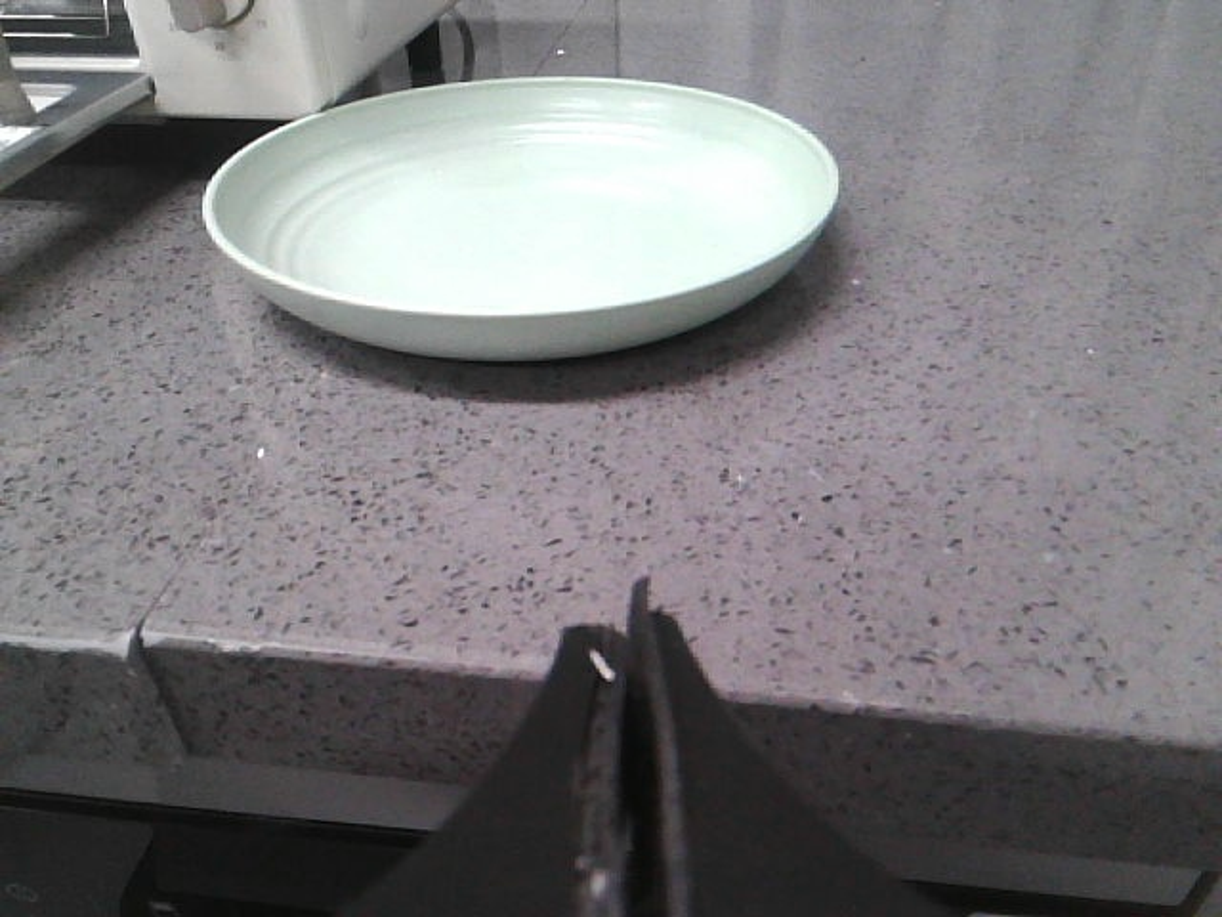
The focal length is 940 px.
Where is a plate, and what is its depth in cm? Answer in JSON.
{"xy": [541, 218], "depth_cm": 33.1}
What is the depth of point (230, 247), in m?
0.256
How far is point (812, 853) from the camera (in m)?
0.068
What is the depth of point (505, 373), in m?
0.255
